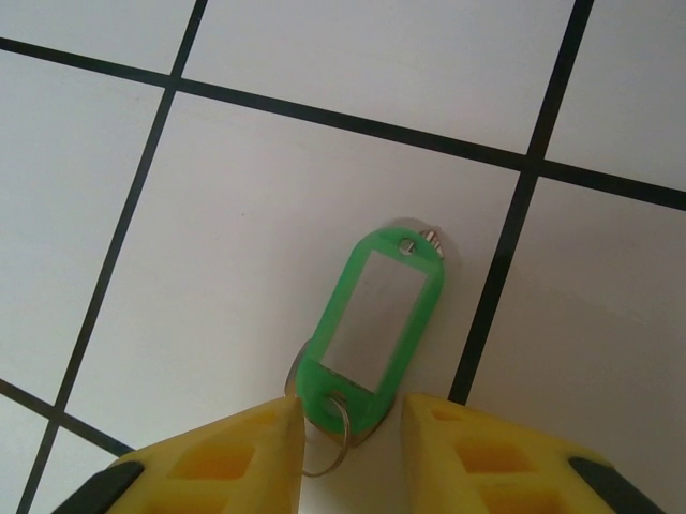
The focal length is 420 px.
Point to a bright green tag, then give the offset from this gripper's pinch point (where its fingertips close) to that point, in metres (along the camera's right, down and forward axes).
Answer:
(377, 322), offset (0.006, -0.020, 0.004)

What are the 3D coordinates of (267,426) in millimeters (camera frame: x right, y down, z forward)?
(-13, 29, 75)

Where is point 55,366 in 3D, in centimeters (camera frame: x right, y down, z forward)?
(-8.2, 3.0, 12.0)

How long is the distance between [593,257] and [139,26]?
139 millimetres

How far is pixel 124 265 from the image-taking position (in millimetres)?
118

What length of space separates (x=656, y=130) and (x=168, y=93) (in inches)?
4.82

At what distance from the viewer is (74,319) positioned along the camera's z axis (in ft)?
0.394

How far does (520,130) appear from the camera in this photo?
9.6cm

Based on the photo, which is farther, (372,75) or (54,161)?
(54,161)

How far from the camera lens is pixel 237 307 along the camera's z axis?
0.355 ft

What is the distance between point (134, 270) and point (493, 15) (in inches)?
4.46

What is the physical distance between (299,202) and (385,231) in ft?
0.079

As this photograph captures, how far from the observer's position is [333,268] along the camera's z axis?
0.103 metres

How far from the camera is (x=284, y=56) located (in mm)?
113

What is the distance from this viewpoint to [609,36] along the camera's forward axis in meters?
0.093

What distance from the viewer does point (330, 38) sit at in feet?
0.361

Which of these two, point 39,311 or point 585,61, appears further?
point 39,311
